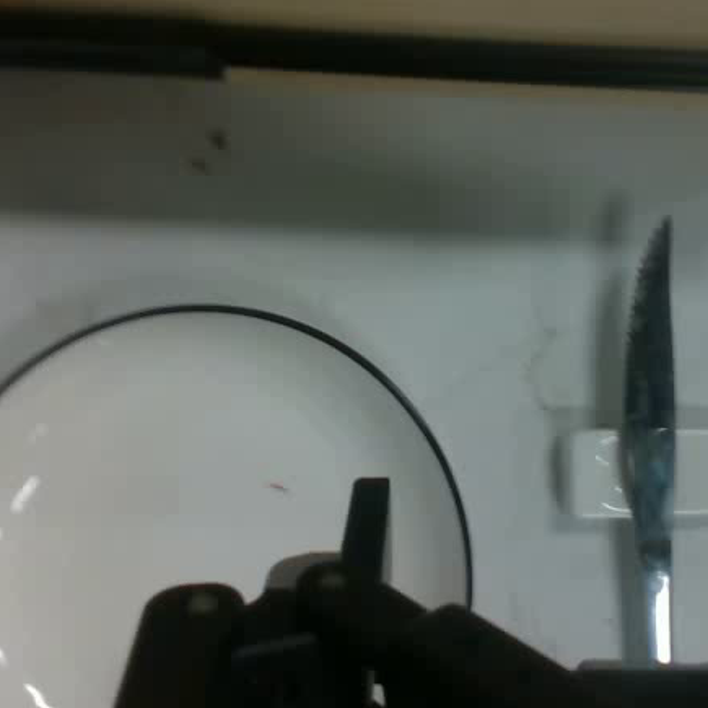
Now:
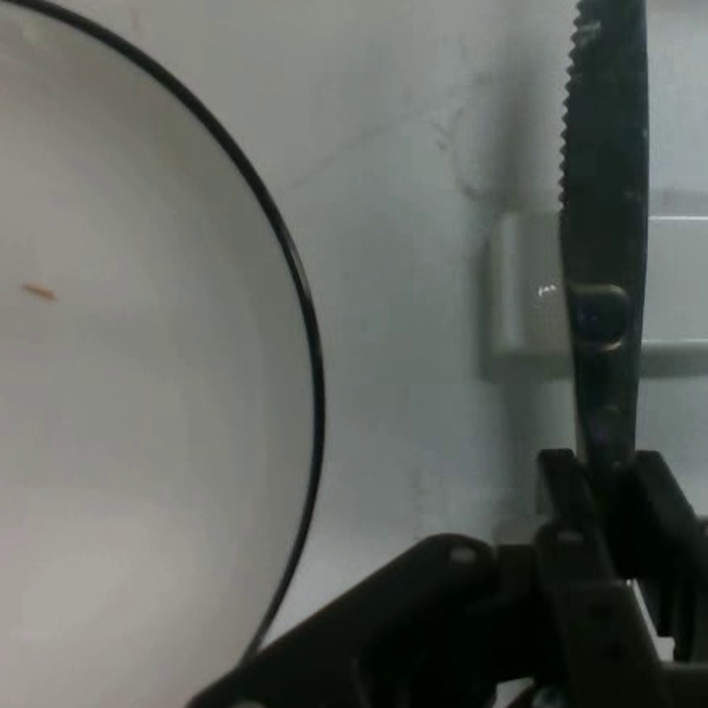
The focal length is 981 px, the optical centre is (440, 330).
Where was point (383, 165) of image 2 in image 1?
[488, 391]
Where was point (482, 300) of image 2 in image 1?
[556, 479]
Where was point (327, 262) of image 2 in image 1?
[454, 457]
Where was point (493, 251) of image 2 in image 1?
[565, 454]
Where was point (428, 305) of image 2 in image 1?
[521, 484]
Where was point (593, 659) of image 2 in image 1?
on the gripper
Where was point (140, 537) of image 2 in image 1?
hidden
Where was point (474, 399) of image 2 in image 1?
[553, 546]
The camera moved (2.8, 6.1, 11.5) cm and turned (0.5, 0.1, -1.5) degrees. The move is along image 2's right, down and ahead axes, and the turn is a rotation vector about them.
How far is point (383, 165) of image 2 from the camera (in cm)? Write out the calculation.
In image 1: (488, 391)
Lens distortion: small
With the camera's turn undone = (488, 391) rotated by (-0.5, -0.1, 1.5) degrees = (485, 401)
Disparity in y = 401 - 165 = 236 px
Pixels from centre = 401 - 330 = 71 px
Depth = (focal length · move down - pixels from centre · move ahead) / disparity = (981 · 6.1 - 71 · 11.5) / 236 = (5984.1 - 816.5) / 236 = 5167.6 / 236 = 21.9 cm
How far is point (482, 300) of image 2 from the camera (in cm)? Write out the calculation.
In image 1: (556, 479)
Lens distortion: small
With the camera's turn undone = (556, 479) rotated by (-0.5, -0.1, 1.5) degrees = (550, 491)
Disparity in y = 491 - 300 = 191 px
Pixels from centre = 491 - 330 = 161 px
Depth = (focal length · move down - pixels from centre · move ahead) / disparity = (981 · 6.1 - 161 · 11.5) / 191 = (5984.1 - 1851.5) / 191 = 4132.6 / 191 = 21.6 cm
